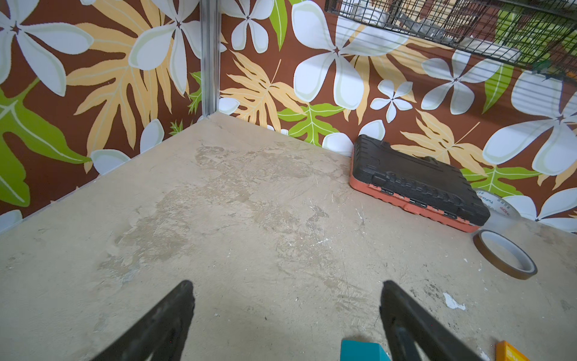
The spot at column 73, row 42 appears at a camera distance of 279 mm.
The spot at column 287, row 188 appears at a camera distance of 403 mm.
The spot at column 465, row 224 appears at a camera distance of 402 mm.
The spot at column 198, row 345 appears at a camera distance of 195 mm.
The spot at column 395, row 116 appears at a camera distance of 524 mm.
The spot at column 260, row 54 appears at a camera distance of 536 mm.
